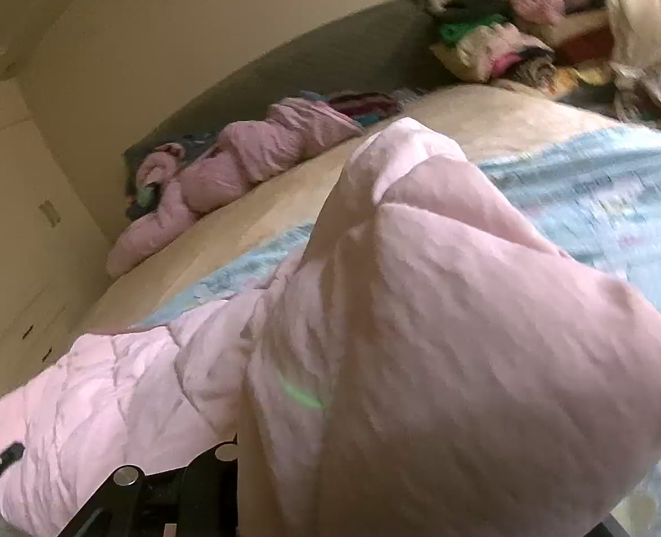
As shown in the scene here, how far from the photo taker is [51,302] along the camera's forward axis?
186.6cm

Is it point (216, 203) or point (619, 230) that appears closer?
point (619, 230)

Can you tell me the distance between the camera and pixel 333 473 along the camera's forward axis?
5.8 cm

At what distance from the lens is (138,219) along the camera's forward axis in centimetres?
152.3

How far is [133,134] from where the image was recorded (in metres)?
2.117

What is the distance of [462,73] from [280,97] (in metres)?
0.998

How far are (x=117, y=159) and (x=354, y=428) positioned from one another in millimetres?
2863

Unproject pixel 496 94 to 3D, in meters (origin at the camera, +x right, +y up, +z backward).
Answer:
(0.550, 0.608, -0.971)

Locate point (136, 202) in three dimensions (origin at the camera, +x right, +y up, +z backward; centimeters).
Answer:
(-100.4, 36.0, -156.6)

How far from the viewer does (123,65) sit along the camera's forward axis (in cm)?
186.8

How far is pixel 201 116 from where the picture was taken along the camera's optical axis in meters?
1.919

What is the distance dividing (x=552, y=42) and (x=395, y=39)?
854 millimetres

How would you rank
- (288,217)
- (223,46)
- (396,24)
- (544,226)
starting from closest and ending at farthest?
(544,226), (288,217), (396,24), (223,46)

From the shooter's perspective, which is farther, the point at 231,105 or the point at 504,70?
the point at 231,105

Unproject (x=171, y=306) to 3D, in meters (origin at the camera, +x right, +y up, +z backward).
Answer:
(-0.300, -0.066, -0.602)

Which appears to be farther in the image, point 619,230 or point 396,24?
point 396,24

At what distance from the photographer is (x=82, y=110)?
2.017 metres

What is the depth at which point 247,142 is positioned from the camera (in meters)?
1.302

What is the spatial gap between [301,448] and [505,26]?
1710 mm

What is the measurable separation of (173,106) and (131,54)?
606 mm

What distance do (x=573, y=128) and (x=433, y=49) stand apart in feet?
4.627

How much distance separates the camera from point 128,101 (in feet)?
6.561

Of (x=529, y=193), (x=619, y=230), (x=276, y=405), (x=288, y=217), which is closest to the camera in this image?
(x=276, y=405)
